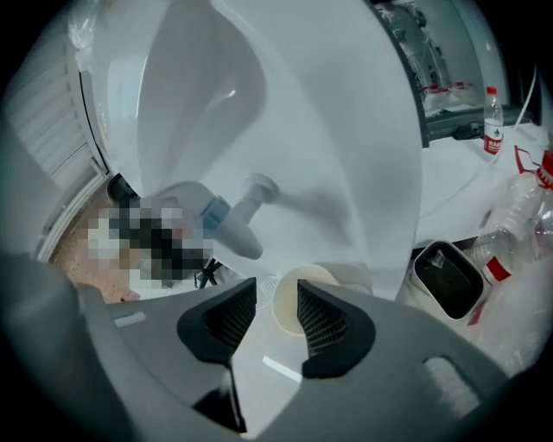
Input: Say the depth of point x=231, y=274. (in m) Return JSON.
Output: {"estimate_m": 1.21}
